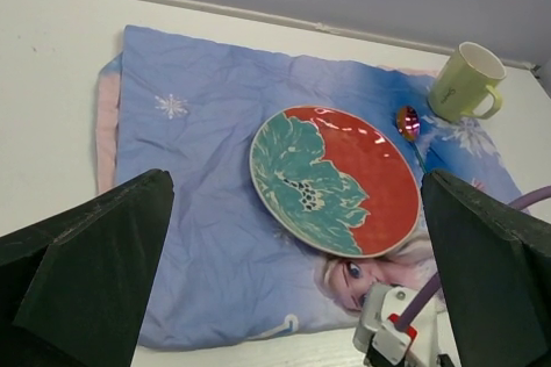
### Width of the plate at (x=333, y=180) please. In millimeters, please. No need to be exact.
Side to side, the width of the plate at (x=333, y=180) is about 212 mm.

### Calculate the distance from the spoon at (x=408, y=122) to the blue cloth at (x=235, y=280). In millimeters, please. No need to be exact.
The distance from the spoon at (x=408, y=122) to the blue cloth at (x=235, y=280) is 355 mm.

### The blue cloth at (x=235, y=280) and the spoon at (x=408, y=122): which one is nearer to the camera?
Between the blue cloth at (x=235, y=280) and the spoon at (x=408, y=122), the one closer to the camera is the blue cloth.

